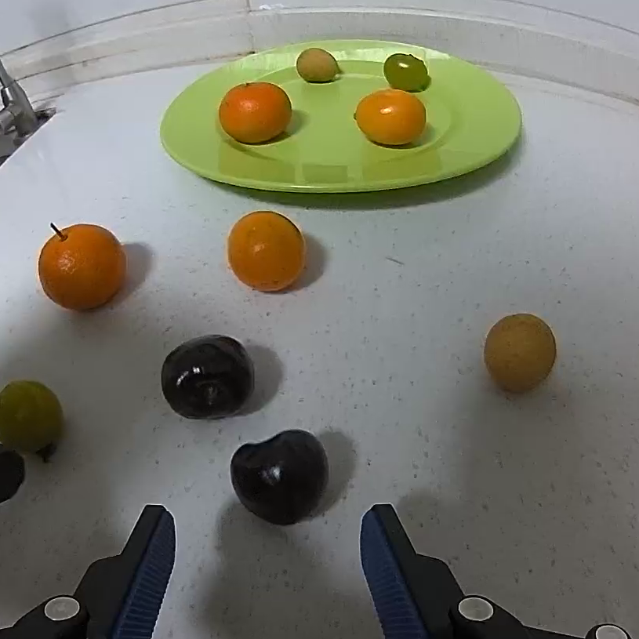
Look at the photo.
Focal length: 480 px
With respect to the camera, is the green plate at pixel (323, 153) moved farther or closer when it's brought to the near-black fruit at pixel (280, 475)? closer
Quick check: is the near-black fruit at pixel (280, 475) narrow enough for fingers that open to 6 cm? yes
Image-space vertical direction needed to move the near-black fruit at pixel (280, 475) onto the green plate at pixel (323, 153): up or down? up
